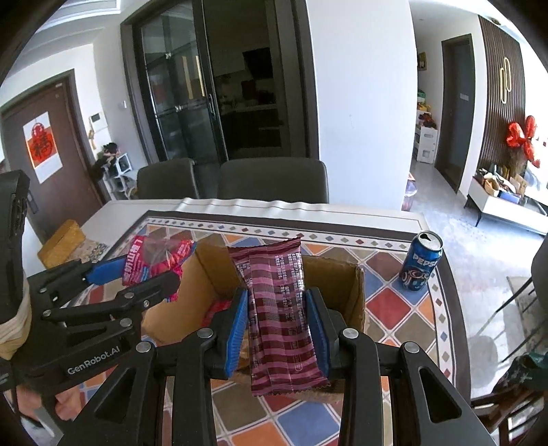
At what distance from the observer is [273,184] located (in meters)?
0.647

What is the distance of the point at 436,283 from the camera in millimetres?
341

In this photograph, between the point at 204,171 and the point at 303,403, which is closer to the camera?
the point at 303,403

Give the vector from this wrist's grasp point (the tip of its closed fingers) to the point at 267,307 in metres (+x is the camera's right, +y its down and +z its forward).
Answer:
(-0.006, 0.003, -0.017)

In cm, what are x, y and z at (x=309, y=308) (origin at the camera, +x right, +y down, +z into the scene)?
(1.6, 3.7, 10.4)

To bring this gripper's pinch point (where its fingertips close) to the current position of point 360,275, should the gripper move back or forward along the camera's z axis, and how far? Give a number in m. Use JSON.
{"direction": "forward", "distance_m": 0.086}

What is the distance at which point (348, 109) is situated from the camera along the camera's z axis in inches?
38.78

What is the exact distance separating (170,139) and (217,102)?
0.605 meters

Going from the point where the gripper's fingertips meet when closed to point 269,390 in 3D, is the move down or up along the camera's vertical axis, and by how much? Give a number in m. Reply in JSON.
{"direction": "down", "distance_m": 0.049}

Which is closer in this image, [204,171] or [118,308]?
[118,308]

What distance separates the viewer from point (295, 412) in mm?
217

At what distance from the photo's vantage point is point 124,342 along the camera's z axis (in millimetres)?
73

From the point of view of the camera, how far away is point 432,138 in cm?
228.8

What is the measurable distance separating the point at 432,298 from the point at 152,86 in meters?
2.156

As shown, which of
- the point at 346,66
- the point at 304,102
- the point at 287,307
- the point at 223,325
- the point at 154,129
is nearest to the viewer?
the point at 223,325

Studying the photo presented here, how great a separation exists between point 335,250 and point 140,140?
1.938 metres

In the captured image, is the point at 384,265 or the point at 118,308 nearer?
the point at 118,308

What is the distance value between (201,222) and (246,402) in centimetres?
49.5

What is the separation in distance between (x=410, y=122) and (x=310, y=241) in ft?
3.436

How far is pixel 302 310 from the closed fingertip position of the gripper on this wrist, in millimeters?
22

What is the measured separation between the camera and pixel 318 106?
1023 mm

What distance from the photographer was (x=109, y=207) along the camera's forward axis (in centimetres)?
82.9

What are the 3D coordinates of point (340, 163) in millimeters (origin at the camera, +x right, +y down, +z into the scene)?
(395, -451, 1221)

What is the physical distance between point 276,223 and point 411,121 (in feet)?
3.463

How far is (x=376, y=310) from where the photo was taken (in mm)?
327

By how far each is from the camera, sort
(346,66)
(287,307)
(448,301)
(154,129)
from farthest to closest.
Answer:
1. (154,129)
2. (346,66)
3. (448,301)
4. (287,307)

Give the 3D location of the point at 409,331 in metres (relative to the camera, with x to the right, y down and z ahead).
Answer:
(0.224, 0.161, 0.281)
